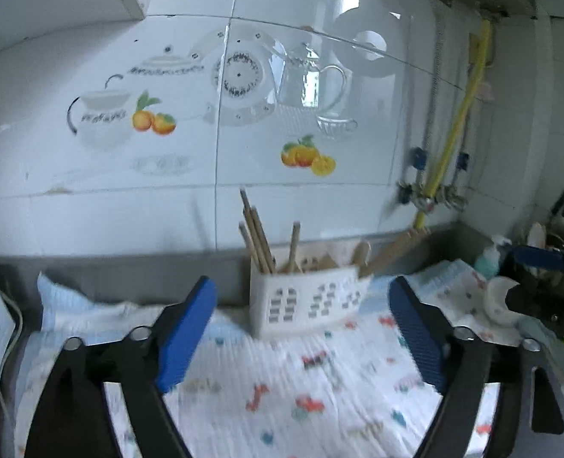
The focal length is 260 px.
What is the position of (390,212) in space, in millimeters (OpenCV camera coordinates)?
(228, -33, 525)

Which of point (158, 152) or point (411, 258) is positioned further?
point (411, 258)

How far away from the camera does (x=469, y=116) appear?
445 mm

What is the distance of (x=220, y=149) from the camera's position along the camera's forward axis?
35.8 cm

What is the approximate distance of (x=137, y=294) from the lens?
0.39 metres

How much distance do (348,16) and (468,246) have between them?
2.113ft

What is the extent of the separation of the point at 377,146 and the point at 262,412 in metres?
0.47

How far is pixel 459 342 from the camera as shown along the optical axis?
0.07 meters

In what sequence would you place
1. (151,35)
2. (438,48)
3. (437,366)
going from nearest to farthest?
(437,366)
(151,35)
(438,48)

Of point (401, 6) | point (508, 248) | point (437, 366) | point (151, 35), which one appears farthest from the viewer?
point (508, 248)

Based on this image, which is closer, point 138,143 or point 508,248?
point 138,143

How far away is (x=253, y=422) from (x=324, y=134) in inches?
16.94

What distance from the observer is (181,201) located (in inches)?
14.62

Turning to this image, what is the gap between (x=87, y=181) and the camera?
30.4cm

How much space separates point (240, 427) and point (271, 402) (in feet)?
0.19

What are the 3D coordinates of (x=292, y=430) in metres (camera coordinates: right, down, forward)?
(0.007, 0.251, 0.256)

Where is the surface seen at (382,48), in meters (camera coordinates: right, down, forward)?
(0.171, -0.316, 0.358)

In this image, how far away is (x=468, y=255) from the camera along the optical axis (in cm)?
59.8

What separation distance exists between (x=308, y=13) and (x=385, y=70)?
6.86 inches

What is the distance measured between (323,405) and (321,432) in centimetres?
4.4

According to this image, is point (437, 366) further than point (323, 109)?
No

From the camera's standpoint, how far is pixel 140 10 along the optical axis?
0.667 ft

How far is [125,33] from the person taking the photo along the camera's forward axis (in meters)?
0.23
